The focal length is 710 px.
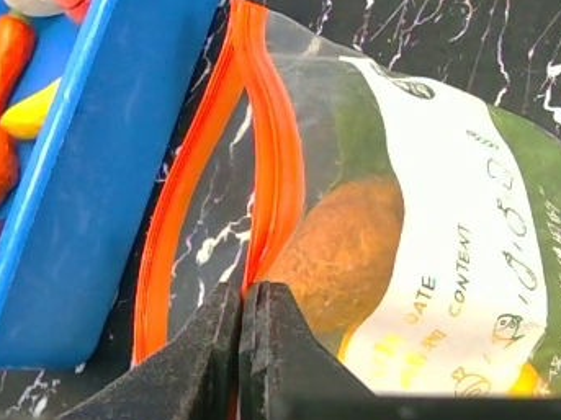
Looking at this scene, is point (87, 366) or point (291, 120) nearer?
point (291, 120)

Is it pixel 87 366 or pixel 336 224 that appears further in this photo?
pixel 87 366

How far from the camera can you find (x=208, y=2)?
0.558 m

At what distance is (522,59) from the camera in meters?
0.423

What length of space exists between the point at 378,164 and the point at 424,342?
0.153 ft

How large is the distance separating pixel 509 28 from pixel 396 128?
0.278m

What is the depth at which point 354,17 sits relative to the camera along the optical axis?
0.501 metres

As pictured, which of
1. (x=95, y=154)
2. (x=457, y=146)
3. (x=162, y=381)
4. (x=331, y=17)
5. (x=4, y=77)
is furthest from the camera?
(x=4, y=77)

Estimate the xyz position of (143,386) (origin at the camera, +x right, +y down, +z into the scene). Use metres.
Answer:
(-0.018, 0.023, 0.091)

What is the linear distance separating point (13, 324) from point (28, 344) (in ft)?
0.080

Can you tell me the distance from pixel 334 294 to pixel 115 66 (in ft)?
1.160

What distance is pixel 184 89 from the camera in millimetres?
554

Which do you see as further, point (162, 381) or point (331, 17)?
point (331, 17)

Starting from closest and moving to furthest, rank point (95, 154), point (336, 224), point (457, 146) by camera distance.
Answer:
1. point (336, 224)
2. point (457, 146)
3. point (95, 154)

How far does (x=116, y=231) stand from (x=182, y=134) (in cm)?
9.2

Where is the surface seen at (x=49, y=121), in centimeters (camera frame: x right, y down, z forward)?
(-14.1, -5.4, 43.4)

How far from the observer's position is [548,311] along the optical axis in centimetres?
19.6

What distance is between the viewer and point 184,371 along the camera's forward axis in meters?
0.096

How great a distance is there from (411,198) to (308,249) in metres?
0.038

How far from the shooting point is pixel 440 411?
34mm

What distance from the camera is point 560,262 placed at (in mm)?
206

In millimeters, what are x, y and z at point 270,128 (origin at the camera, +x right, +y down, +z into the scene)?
(-2, -19, 169)

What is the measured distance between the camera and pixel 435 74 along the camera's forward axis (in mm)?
451
